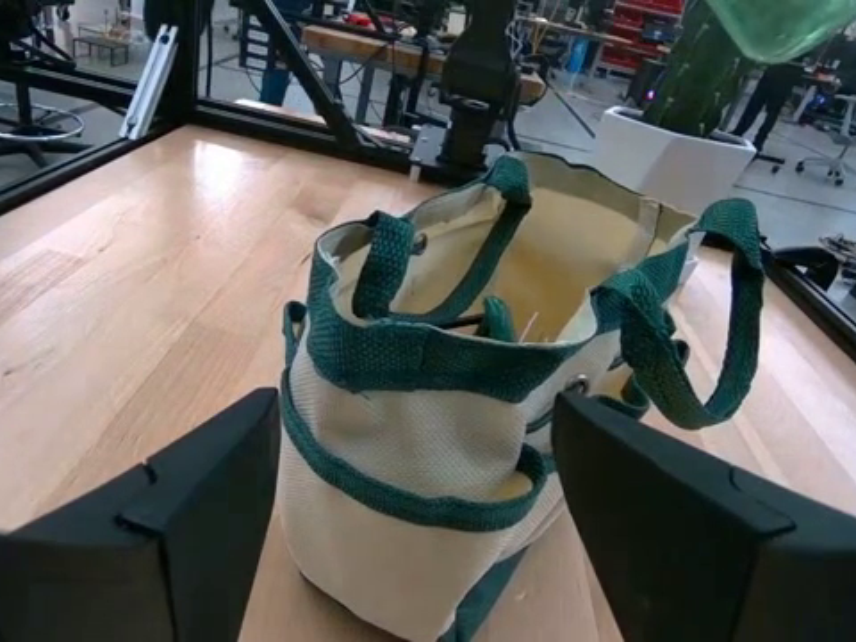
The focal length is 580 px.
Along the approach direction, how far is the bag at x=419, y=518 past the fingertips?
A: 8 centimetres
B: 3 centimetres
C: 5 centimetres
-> B
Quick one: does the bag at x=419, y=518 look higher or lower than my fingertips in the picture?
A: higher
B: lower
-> B
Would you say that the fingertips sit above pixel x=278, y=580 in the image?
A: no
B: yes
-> B
